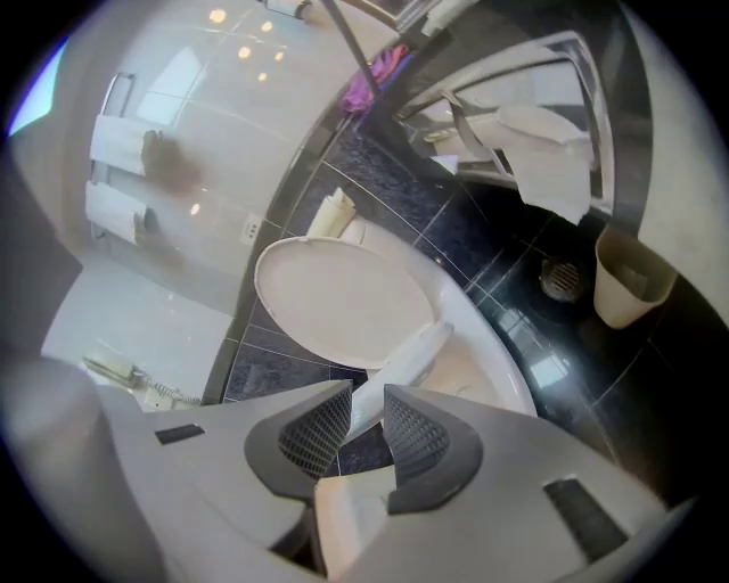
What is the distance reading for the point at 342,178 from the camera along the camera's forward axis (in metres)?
0.42

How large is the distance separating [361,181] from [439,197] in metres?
0.27

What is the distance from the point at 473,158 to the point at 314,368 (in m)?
0.85

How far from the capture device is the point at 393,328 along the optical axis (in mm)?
451

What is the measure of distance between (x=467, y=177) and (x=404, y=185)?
0.813ft

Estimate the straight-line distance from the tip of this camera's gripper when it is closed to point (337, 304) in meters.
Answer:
0.32

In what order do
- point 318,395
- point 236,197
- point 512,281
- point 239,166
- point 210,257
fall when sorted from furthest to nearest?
point 512,281, point 210,257, point 236,197, point 239,166, point 318,395

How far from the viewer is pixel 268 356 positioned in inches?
24.48

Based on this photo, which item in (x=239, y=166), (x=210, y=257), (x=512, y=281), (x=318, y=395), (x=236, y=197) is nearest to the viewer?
(x=318, y=395)

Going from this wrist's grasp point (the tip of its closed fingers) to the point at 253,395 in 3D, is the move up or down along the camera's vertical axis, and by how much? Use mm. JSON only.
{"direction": "down", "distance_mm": 283}

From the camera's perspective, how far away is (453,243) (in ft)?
2.04

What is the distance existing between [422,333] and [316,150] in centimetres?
56.7

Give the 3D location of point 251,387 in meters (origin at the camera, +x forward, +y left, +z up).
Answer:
(0.493, 0.398, -0.314)

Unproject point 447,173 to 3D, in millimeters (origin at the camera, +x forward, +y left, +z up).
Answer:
(303, -174, 265)

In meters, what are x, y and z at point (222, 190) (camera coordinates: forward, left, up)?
(0.360, 0.408, 0.304)

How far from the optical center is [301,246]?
0.33 meters

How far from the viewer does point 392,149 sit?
38.0 cm

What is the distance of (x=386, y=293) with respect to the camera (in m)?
0.40

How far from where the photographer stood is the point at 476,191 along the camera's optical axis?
502 millimetres

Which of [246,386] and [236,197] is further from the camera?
[246,386]

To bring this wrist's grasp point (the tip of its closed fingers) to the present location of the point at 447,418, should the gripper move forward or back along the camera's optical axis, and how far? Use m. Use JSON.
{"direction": "back", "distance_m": 0.046}

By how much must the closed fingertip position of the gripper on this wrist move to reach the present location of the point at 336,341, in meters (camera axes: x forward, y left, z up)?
(0.370, 0.076, -0.072)

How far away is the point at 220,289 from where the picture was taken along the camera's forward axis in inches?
21.38

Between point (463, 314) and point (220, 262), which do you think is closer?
point (463, 314)

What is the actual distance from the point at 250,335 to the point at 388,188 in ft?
2.48

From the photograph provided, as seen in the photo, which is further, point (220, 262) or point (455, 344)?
point (220, 262)

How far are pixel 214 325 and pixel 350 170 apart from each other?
0.74m
